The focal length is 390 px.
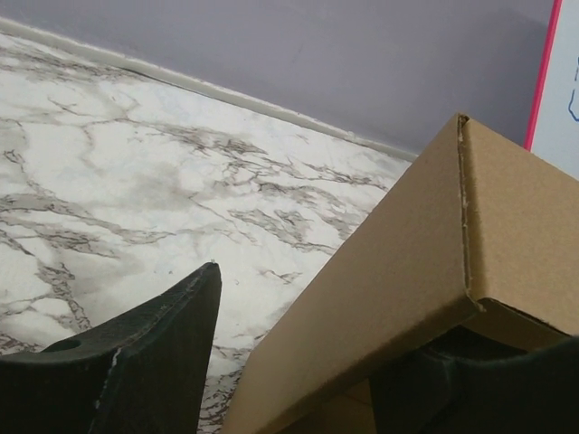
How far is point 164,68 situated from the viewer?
1.383 ft

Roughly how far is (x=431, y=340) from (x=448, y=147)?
2.28 inches

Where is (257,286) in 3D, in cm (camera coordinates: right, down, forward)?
(-2.2, 4.8, 27.1)

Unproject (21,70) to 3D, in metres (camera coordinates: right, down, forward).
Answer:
(-0.218, -0.119, 0.326)

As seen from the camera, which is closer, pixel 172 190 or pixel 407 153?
pixel 172 190

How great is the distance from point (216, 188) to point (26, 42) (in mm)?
218

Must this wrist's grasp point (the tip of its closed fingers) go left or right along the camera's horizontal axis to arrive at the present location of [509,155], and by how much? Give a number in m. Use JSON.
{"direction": "right", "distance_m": 0.061}

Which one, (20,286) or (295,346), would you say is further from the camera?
(20,286)

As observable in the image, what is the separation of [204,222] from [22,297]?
0.395ft

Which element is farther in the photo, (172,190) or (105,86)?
(105,86)

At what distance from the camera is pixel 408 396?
0.075m

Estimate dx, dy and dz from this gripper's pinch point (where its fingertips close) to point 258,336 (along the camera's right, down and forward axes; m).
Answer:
(-0.018, 0.054, 0.095)

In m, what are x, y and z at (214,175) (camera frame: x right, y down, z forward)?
(-0.063, -0.035, 0.334)

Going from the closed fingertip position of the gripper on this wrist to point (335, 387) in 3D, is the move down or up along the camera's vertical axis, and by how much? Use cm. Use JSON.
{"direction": "down", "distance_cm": 2.6}

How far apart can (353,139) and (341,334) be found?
410 mm

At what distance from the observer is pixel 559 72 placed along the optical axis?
14.59 inches

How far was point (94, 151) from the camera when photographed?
29.8cm

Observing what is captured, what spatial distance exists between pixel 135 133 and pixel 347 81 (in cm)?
25.6

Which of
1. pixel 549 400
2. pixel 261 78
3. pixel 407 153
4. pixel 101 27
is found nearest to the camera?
pixel 549 400

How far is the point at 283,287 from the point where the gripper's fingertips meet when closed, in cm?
13.4

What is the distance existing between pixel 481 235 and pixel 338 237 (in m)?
0.268

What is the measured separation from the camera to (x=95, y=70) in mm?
369

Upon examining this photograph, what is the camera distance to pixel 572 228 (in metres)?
0.092

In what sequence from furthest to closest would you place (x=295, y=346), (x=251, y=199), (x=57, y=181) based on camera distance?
(x=251, y=199)
(x=57, y=181)
(x=295, y=346)

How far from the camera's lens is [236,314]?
0.819 feet

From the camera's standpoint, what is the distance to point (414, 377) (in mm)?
71

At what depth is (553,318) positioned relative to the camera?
0.069 m
